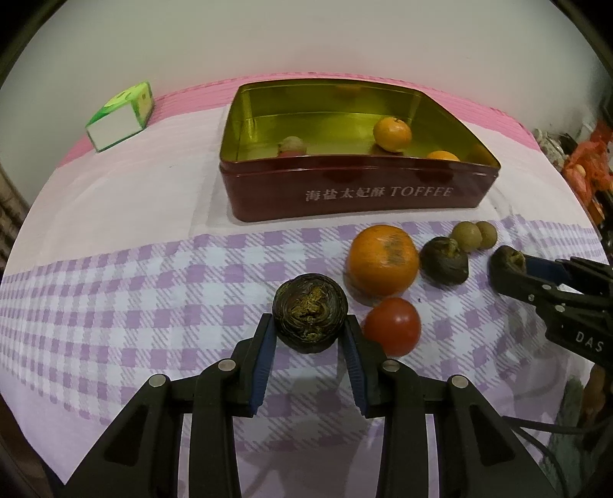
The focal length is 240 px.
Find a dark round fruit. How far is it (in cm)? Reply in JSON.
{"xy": [309, 305], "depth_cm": 10.8}
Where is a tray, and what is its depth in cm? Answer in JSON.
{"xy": [345, 173], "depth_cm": 13.8}
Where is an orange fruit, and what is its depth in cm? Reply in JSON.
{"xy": [392, 133], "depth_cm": 19.4}
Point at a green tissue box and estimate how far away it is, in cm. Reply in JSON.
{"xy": [135, 115], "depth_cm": 23.1}
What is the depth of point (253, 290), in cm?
13.6
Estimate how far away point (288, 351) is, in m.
0.120
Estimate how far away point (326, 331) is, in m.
0.106
